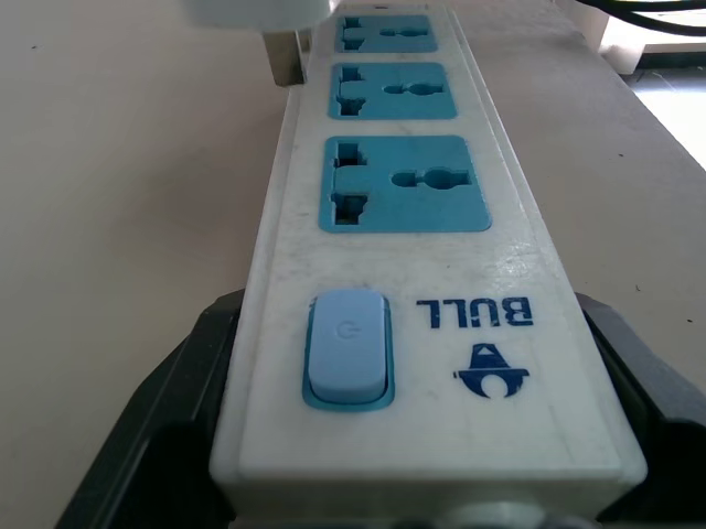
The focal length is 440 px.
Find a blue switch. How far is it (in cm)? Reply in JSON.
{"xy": [349, 355], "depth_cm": 6.1}
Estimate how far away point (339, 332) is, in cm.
6.4
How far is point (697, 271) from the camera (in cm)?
12.1
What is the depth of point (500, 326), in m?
0.068
